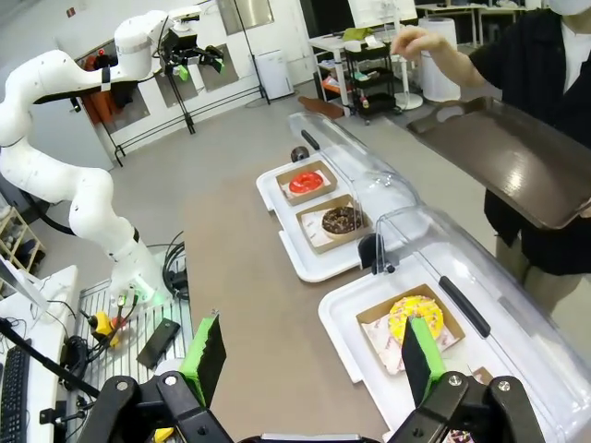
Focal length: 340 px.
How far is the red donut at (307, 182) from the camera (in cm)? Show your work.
Actual size ~ 8.7 cm
Edge pixels: (289, 186), (321, 178)
Size in the image = sqrt((321 - 289)**2 + (186 - 178)**2) = 33 px
Distance from the camera = focal length * actual size / size in the image = 340 * 8.7 / 33 = 89.6 cm
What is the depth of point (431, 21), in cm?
246.7
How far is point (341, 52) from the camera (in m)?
2.754
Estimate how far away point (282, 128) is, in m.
3.095
